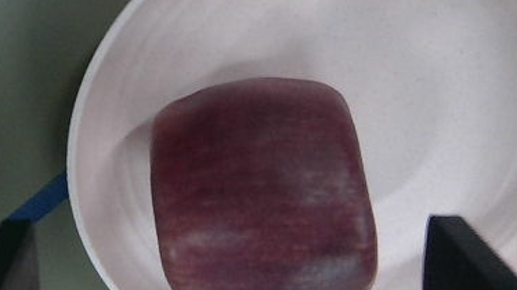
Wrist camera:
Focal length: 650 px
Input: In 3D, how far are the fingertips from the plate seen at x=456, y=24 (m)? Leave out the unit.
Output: 0.124
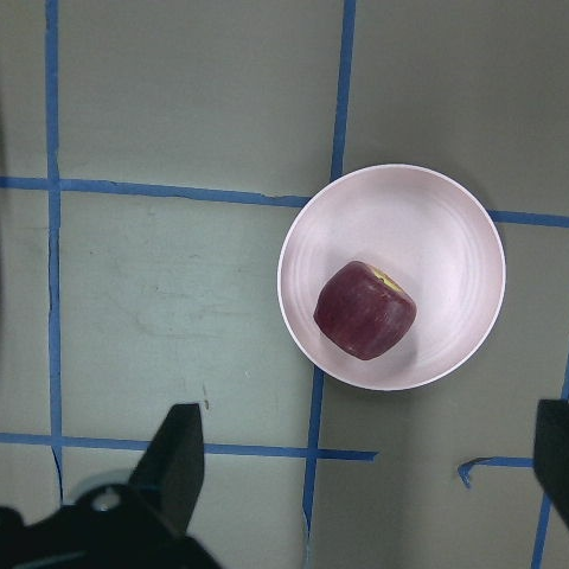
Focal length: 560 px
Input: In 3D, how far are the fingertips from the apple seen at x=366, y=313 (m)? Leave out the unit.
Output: 0.265
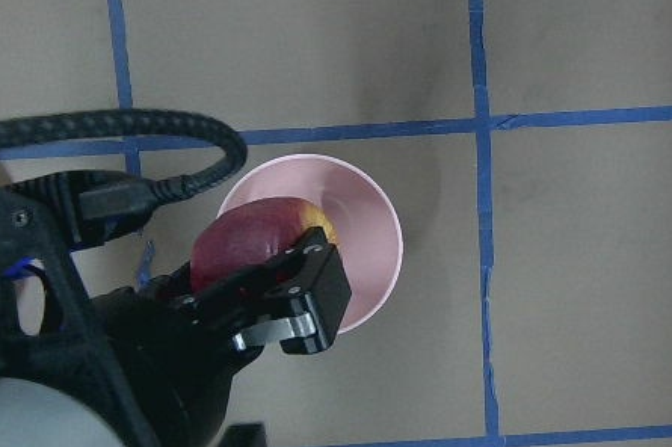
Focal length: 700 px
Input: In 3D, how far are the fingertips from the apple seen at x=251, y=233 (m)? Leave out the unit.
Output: 0.216
